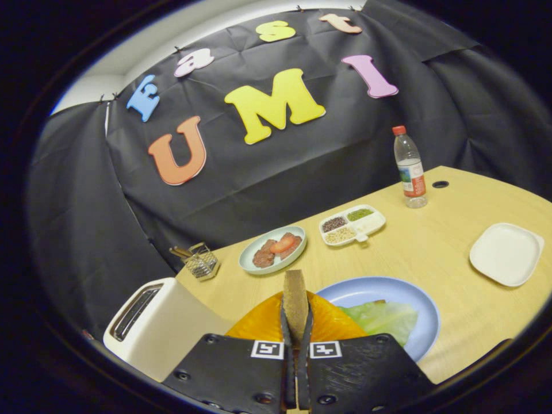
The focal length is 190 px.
Tell me which of point column 225, row 94 and the pale wood-grain table at column 436, row 247 sits nearer to the lens.
=> The pale wood-grain table at column 436, row 247.
Please determine whether the round blue plate at column 390, row 293 is closer to the camera than the white tray at column 352, row 224. Reply YES or NO.
=> YES.
Give the 3D distance separating the round blue plate at column 390, row 293 and the pale wood-grain table at column 436, row 247.
=> ~14.7 cm.
How far away does the crinkled green lettuce leaf at column 383, row 317 sit from the point where this was shot?
=> ~14.6 cm.
Can you tell how far the round pale-green plate at column 273, row 248 is from the camera?
=> ~48.6 cm.
farther from camera: point column 303, row 187 or point column 421, row 234?
=> Point column 303, row 187.
From this vantage point, how far off is point column 394, row 166?
=> ~66.6 cm.
